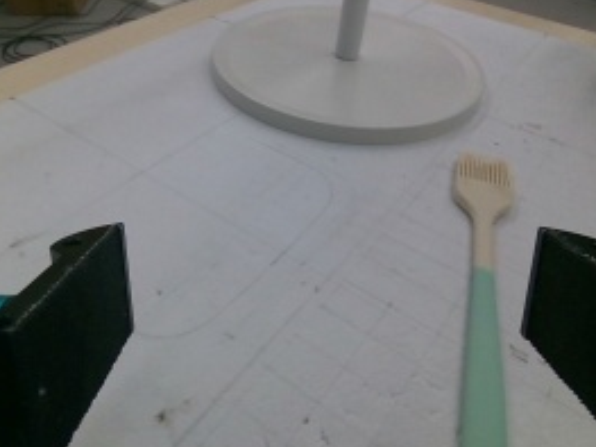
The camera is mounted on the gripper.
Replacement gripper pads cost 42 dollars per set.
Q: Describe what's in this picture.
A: Between two dark gripper fingers, a fork-like utensil with a pale toothed head and a green handle lies on a marked white work surface, with a round pale base and post behind it.
Q: Distance between the spot at (481,330) and the point at (164,35) please
Tell me briefly.
A: About 35.7 centimetres, straight-line.
Q: Of the spot at (481,330) and the point at (234,214), is the latter farther from the camera? Return a boolean.
A: True
Q: Okay, the point at (32,169) versus the point at (69,266): which one's closer to the camera? Tell me briefly.
A: That's the point at (69,266).
Q: I'm wondering how far the point at (524,243) is from the point at (91,355). Tell me briefly.
A: roughly 23.8 centimetres
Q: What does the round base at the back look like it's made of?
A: It looks like painted wood or plastic, though it's hard to be certain.
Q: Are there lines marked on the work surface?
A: Yes, several faint ones.
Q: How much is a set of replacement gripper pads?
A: 42 dollars
